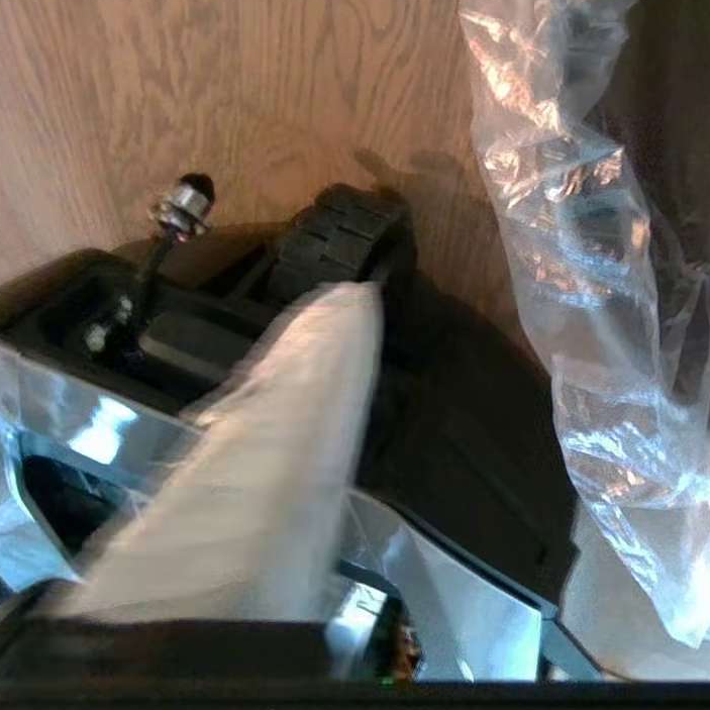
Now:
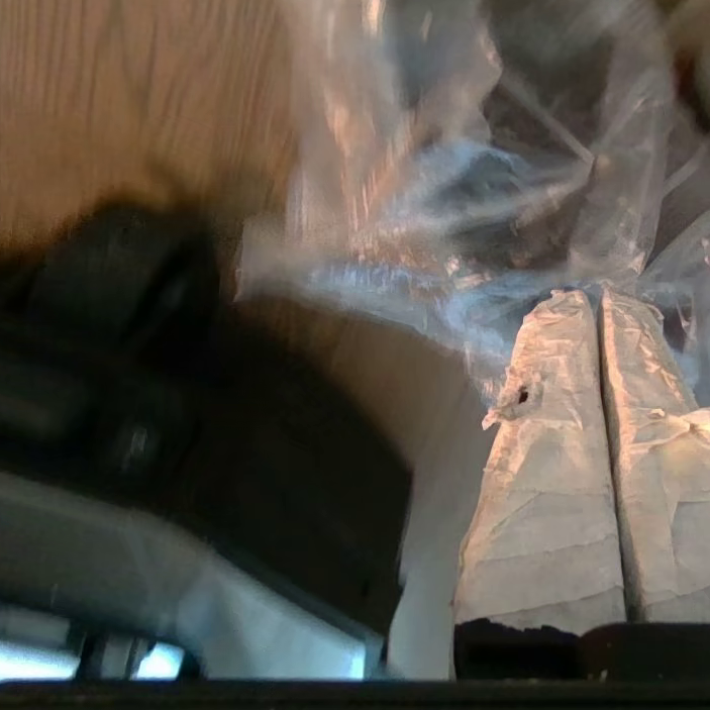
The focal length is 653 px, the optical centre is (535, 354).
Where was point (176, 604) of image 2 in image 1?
[379, 554]
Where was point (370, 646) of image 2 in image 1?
[544, 613]
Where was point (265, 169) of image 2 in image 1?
[455, 156]
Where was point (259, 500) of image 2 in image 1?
[448, 474]
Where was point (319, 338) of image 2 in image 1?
[505, 311]
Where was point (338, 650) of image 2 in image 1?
[516, 614]
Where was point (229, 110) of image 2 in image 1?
[424, 104]
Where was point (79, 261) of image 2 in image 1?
[303, 251]
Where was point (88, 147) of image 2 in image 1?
[309, 144]
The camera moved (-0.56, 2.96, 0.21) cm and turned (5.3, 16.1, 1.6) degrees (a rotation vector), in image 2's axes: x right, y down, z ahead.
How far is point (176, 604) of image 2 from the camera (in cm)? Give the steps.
Match in image 1: (379, 554)
Lens distortion: small
Without the rotation = (379, 554) rotated by (-5.3, -16.1, -1.6) degrees = (162, 659)
Disparity in y = 659 - 604 = 55 px
Pixels from centre = 659 - 354 = 305 px
Depth = (focal length × move down - pixels from centre × move ahead) / disparity = (653 × 2.96 - 305 × 0.21) / 55 = (1932.88 - 64.05) / 55 = 1868.83 / 55 = 34.0 cm
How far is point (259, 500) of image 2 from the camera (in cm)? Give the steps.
Match in image 1: (448, 474)
Lens distortion: small
Without the rotation = (448, 474) rotated by (-5.3, -16.1, -1.6) degrees = (249, 556)
Disparity in y = 556 - 500 = 56 px
Pixels from centre = 556 - 354 = 202 px
Depth = (focal length × move down - pixels from centre × move ahead) / disparity = (653 × 2.96 - 202 × 0.21) / 56 = (1932.88 - 42.42) / 56 = 1890.46 / 56 = 33.8 cm
